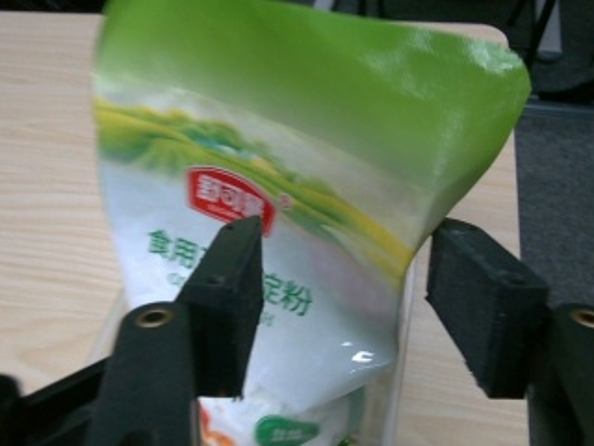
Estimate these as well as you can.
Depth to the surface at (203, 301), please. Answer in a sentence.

The surface at (203, 301) sits about 0.072 metres away.

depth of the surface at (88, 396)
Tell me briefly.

Somewhere near 0.068 metres.

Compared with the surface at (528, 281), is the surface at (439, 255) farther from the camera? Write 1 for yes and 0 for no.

1

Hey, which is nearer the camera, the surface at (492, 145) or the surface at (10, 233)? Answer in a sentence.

The surface at (492, 145) is the nearer one.

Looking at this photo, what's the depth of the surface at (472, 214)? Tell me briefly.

Depth: 0.269 metres.

